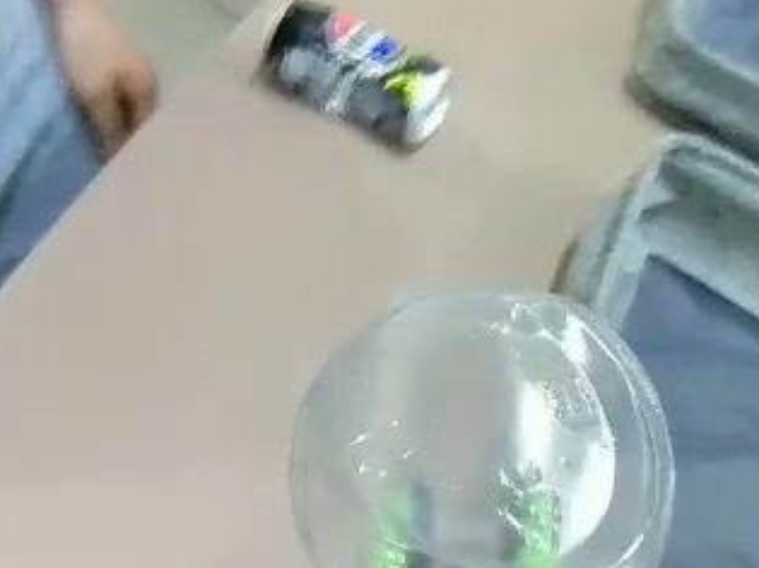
The longest visible dimension of the can at (328, 58) is 11.7 centimeters.
The can at (328, 58) sits 50.6 centimeters from the camera.
Width-wise, the can at (328, 58) comes in at 6.0 centimeters.
